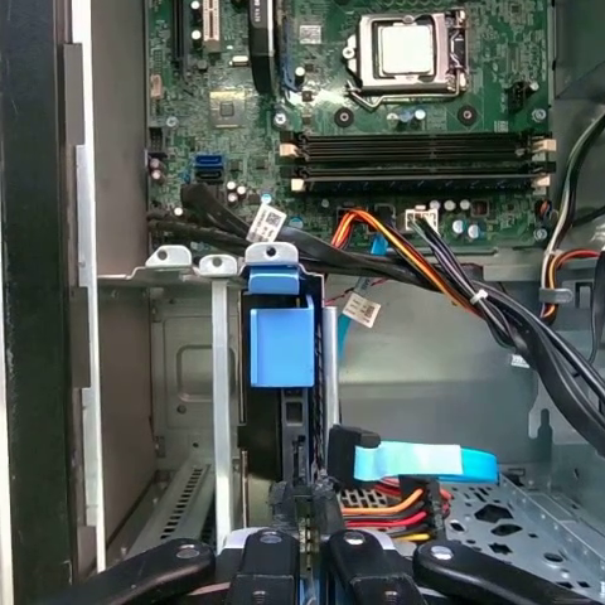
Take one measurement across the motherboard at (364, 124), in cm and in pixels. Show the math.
Actual size ≈ 24.1 cm
Endpoints: (150, 124), (548, 124)
Size in pixels = 548 - 150 = 398 px
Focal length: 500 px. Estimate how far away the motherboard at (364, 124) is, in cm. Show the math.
Depth = focal length * actual size / size in pixels = 500 * 24.1 / 398 = 30.3 cm
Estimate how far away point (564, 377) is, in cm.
20.8
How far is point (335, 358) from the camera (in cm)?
17.8
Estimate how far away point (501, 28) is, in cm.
29.9
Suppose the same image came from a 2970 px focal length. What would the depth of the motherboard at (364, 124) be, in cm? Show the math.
Depth = focal length * actual size / size in pixels = 2970 * 24.1 / 398 = 179.8 cm
